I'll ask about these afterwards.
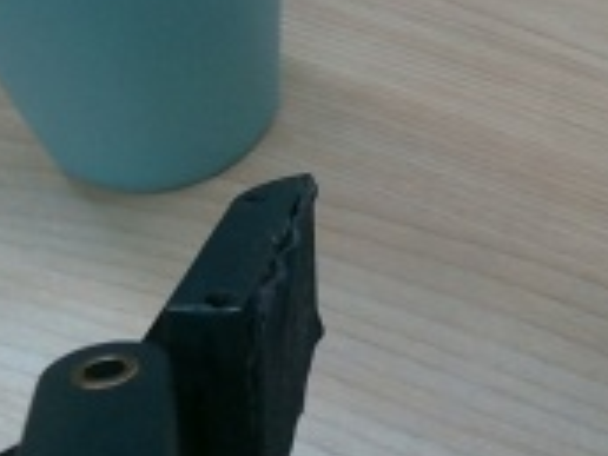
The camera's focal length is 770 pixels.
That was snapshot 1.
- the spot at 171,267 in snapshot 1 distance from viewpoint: 0.202 metres.
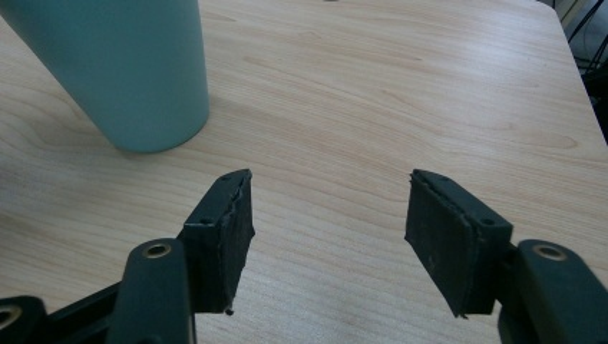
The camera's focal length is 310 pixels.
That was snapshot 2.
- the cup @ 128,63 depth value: 0.142 metres.
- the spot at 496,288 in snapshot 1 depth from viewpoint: 0.191 metres.
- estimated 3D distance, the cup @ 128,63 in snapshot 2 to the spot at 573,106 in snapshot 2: 0.309 metres.
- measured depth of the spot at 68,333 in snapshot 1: 0.194 metres.
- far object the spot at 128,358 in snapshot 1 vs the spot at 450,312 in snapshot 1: The spot at 450,312 in snapshot 1.
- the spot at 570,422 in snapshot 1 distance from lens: 0.169 metres.
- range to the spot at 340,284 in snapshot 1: 0.196 metres.
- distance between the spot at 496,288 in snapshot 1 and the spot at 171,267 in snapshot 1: 0.082 metres.
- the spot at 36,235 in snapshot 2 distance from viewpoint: 0.157 metres.
